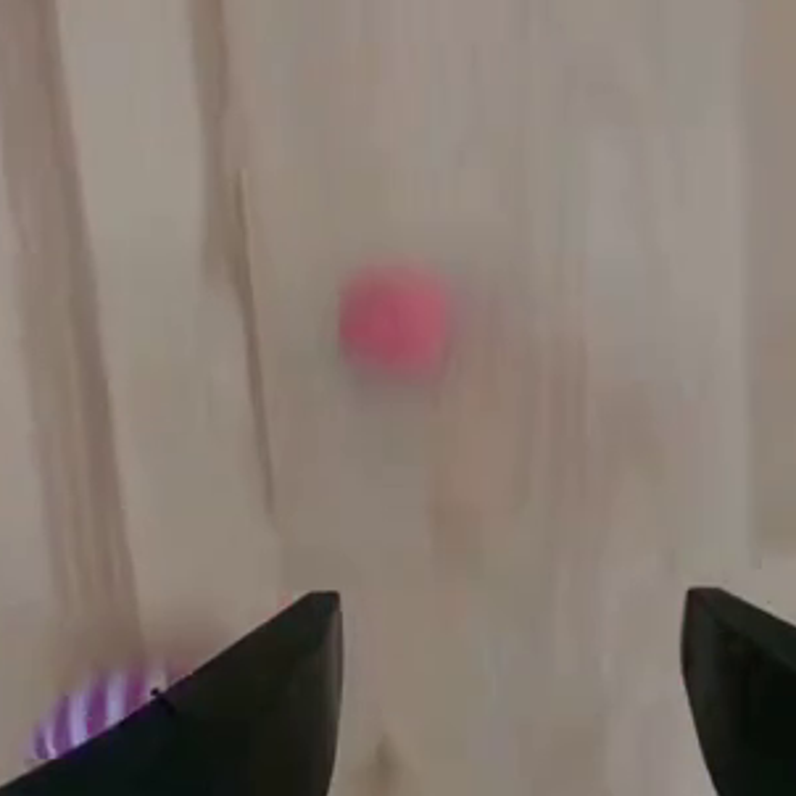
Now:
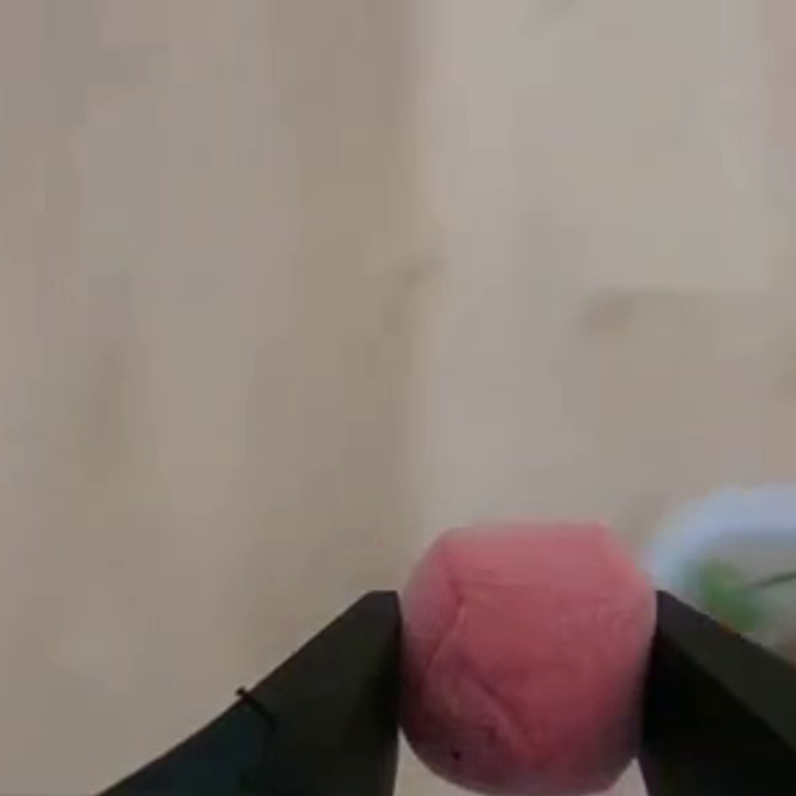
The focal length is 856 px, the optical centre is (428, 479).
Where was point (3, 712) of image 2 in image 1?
[497, 103]
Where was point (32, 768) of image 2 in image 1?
[530, 152]
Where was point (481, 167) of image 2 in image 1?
out of view
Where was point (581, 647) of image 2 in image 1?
moved
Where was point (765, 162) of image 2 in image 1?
out of view
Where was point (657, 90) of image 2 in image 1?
out of view
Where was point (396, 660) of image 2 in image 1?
on the gripper
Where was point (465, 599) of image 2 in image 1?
moved
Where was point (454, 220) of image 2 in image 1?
out of view
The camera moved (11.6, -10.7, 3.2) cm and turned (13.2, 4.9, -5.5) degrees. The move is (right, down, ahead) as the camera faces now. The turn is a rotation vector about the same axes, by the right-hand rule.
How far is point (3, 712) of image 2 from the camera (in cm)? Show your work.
In image 1: (497, 103)
Lens distortion: small
Corrected for the turn = (497, 103) rotated by (-13.2, -4.9, 5.5) degrees = (445, 325)
Parallax in x = 445 - 3 = 442 px
Pixels from centre = 445 - 428 = 17 px
Depth = (focal length · move right - pixels from centre · move ahead) / parallax = (856 · 11.6 - 17 · 3.2) / 442 = (9929.6 - 54.4) / 442 = 9875.2 / 442 = 22.3 cm
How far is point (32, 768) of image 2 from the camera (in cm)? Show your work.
In image 1: (530, 152)
Lens distortion: small
Corrected for the turn = (530, 152) rotated by (-13.2, -4.9, 5.5) degrees = (472, 371)
Parallax in x = 472 - 32 = 440 px
Pixels from centre = 472 - 428 = 44 px
Depth = (focal length · move right - pixels from centre · move ahead) / parallax = (856 · 11.6 - 44 · 3.2) / 440 = (9929.6 - 140.8) / 440 = 9788.8 / 440 = 22.2 cm
